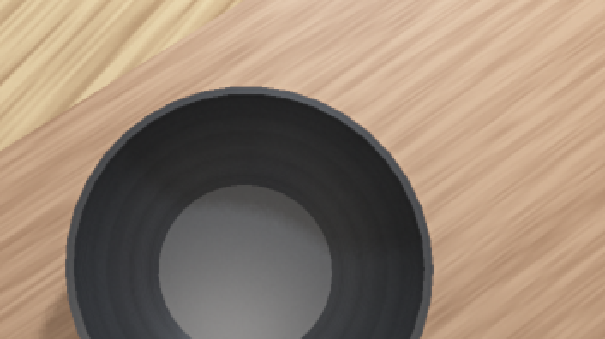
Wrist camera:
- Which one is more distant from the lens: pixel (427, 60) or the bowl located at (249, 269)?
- Looks like pixel (427, 60).
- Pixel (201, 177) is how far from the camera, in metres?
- 0.260 metres or so.
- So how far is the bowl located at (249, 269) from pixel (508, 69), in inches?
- roughly 5.6 inches
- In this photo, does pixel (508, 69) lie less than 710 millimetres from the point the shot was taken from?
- Yes
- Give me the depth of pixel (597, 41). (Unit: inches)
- About 12.1 inches from the camera.
